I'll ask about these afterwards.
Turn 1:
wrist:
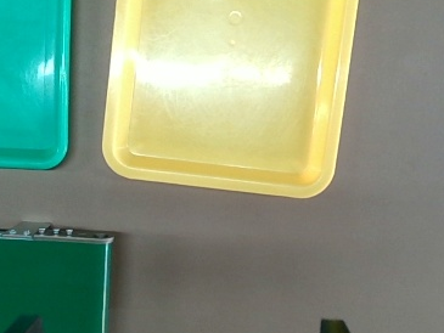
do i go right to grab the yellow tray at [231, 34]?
Yep.
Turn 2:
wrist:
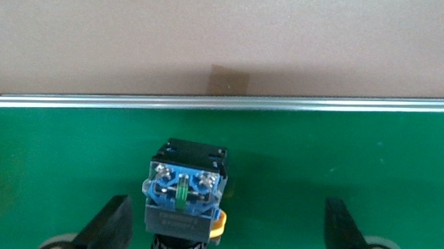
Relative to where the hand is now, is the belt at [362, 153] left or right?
Right.
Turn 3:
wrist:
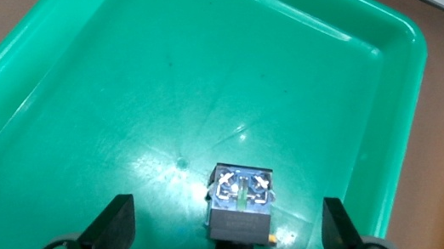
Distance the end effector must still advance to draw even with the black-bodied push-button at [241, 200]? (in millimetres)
Roughly 17 mm.
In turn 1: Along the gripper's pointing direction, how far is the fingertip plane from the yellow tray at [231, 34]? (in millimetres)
Roughly 402 mm.
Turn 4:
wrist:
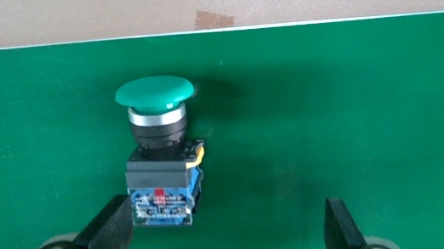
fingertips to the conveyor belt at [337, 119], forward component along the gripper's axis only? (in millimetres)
Roughly 26 mm.
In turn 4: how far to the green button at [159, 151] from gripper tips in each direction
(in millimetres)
Left by 36 mm, up by 27 mm, forward by 4 mm.
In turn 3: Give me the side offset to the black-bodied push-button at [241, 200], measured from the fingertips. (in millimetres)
Right by 4 mm.
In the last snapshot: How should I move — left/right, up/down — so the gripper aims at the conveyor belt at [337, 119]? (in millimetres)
Right by 59 mm, up by 38 mm.
